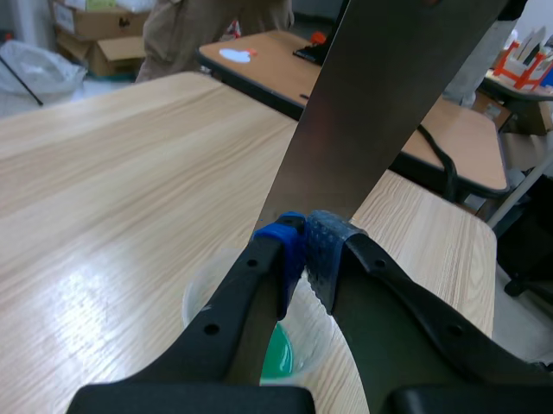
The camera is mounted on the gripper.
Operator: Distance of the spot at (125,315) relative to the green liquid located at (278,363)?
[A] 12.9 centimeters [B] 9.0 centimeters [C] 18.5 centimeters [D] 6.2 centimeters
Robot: A
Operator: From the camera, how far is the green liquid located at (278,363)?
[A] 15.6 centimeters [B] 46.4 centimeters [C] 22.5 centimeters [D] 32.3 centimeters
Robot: C
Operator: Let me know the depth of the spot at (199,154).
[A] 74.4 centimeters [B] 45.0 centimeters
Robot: B
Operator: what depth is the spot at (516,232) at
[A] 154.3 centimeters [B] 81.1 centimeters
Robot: A
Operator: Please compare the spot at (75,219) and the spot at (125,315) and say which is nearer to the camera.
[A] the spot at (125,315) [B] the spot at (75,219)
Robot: A
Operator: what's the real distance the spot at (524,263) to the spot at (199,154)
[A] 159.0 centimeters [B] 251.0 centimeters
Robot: A
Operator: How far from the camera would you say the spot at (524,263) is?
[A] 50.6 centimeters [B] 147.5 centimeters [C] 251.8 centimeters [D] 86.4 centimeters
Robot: B
